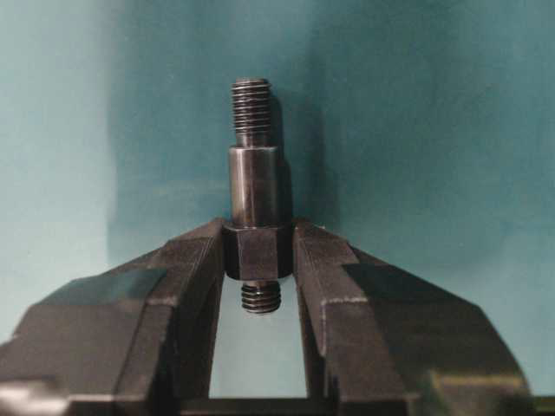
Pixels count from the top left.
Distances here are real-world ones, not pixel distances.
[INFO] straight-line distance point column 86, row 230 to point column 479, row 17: 11.7 cm
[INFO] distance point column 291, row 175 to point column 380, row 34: 4.2 cm
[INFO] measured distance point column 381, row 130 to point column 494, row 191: 3.7 cm
